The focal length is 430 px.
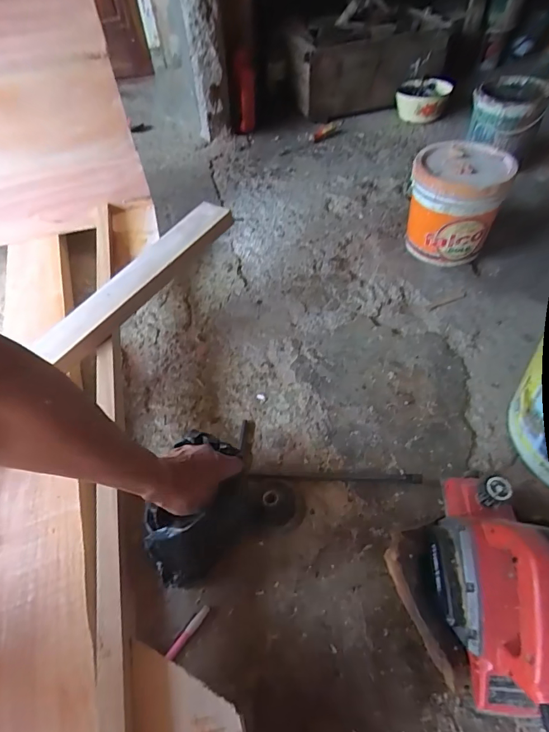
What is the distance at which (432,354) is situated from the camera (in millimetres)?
811

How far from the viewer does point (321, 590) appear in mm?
564

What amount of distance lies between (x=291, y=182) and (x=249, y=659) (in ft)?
3.808

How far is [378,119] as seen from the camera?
1471mm

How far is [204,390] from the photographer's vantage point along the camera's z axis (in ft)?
2.597

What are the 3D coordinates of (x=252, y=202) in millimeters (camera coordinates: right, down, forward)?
(-61, -460, 1200)

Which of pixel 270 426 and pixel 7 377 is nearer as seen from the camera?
pixel 7 377

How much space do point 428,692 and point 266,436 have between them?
0.392 m

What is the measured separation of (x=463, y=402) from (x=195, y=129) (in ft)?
4.190

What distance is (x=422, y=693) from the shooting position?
492 millimetres

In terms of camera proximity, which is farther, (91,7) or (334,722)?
(91,7)

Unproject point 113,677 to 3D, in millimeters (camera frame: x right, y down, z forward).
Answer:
(-161, 311, 425)

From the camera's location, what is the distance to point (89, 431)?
34.5 centimetres

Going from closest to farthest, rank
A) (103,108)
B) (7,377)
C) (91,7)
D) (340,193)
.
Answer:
(7,377)
(91,7)
(103,108)
(340,193)

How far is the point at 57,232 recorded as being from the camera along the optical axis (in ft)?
3.324

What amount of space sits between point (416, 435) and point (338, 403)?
139 millimetres

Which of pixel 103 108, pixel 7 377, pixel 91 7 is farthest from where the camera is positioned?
pixel 103 108

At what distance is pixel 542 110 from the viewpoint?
109.5cm

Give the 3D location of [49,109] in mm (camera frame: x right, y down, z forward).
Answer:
(-443, -506, 840)

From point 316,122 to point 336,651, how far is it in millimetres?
1558

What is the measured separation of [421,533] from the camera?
0.572 m

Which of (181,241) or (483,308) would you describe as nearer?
(181,241)

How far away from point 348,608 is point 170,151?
55.66 inches
